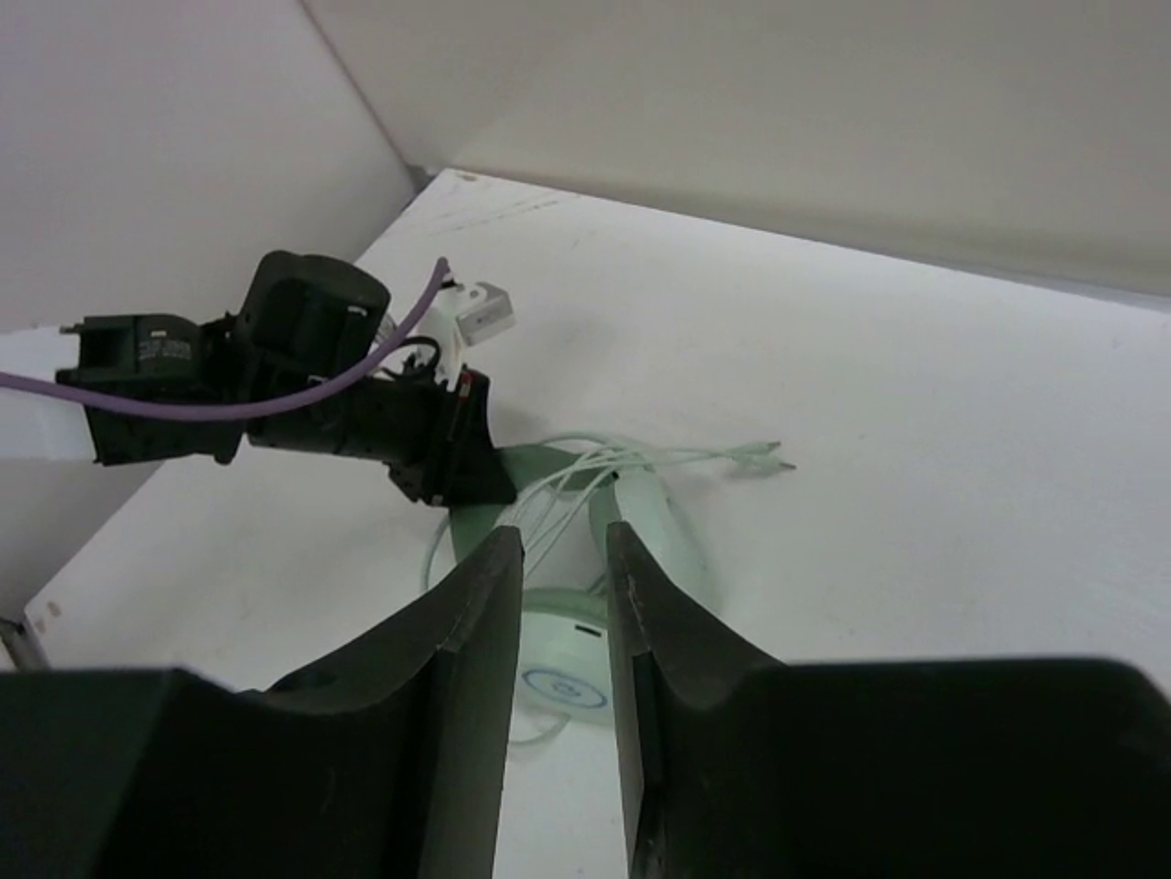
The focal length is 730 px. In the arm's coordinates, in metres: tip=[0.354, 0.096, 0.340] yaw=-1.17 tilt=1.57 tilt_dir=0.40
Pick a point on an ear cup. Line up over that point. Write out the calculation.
Ear cup: pixel (569, 676)
Spot straight below the gripper: (792, 841)
Gap right in the image ≈ -0.097 m
Gap up in the image ≈ 0.075 m
Image right, in the arm's axes = (cos(yaw), sin(yaw)) = (cos(-1.17), sin(-1.17)) = (0.390, -0.921)
Image up, in the arm's axes = (-sin(yaw), cos(yaw)) = (0.921, 0.390)
Move = gap right × image right + gap up × image up = -0.097 × (0.390, -0.921) + 0.075 × (0.921, 0.390) = (0.031, 0.119) m
Goal = tip + move = (0.354, 0.096) + (0.031, 0.119) = (0.385, 0.215) m
Distance to move = √(0.031² + 0.119²) = 0.123 m
Lined up before the move (within 0.02 m)? 0.123 ≥ 0.02, so no
